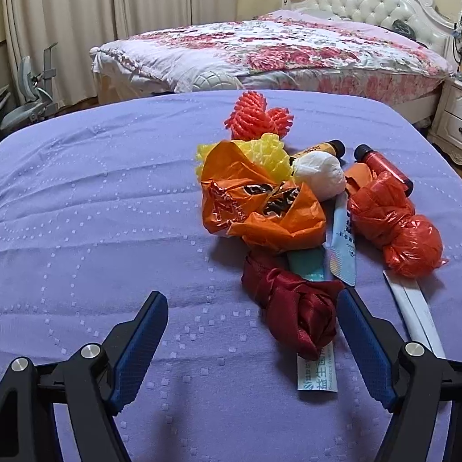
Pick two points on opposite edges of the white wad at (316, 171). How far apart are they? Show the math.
Actual size ≈ 3.8 cm
Edges: (307, 153), (330, 198)
Size in pixels = sqrt((330 - 307)^2 + (198 - 153)^2) = 51 px
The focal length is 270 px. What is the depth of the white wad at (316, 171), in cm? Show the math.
Distance from the camera = focal length * actual size / size in pixels = 270 * 3.8 / 51 = 20.1 cm
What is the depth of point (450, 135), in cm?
137.0
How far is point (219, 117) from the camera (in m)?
0.335
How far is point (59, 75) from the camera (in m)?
1.819
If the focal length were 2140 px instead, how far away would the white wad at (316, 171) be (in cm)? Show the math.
Distance from the camera = focal length * actual size / size in pixels = 2140 * 3.8 / 51 = 159.5 cm
